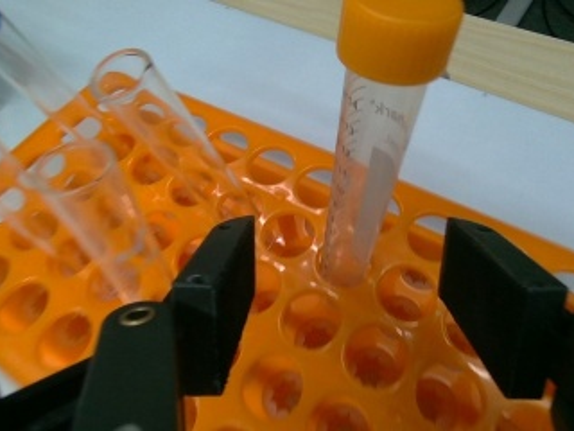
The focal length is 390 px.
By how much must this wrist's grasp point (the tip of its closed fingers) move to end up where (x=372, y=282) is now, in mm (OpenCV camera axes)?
(12, 15, 14)

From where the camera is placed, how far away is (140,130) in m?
0.097

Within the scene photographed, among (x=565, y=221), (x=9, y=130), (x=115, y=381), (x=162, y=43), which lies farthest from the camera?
(x=162, y=43)

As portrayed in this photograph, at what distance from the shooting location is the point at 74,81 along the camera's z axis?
0.278 metres

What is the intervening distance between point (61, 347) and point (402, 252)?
0.383 ft

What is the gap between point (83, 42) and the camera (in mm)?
300

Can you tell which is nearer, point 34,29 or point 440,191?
point 440,191

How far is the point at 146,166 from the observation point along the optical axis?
0.165 m

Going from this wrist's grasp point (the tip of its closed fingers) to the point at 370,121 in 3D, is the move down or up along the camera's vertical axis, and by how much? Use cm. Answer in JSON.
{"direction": "up", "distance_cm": 2.6}

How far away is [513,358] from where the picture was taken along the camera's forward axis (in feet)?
0.222

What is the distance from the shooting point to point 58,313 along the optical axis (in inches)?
5.35

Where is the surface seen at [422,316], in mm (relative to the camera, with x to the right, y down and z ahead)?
(43, 32, 120)

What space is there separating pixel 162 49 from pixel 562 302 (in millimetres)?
290

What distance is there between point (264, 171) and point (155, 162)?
0.047m

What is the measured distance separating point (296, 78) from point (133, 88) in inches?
6.93

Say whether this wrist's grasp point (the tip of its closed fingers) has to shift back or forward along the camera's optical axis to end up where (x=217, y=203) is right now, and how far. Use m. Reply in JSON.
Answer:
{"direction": "forward", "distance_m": 0.037}

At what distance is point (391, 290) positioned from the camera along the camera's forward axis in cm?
12.7

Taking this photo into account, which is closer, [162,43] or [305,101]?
[305,101]

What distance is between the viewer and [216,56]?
27.0 centimetres

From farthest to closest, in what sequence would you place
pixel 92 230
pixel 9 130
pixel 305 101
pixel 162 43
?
pixel 162 43, pixel 9 130, pixel 305 101, pixel 92 230

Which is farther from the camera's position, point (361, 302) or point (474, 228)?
point (361, 302)

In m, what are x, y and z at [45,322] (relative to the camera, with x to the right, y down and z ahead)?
(-0.080, 0.036, 0.134)

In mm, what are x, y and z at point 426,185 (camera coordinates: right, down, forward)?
(71, -15, 194)

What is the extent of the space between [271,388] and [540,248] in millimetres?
97

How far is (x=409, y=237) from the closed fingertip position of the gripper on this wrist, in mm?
36

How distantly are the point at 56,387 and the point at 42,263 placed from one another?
0.336 ft

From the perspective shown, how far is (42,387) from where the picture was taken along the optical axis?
6.0 cm
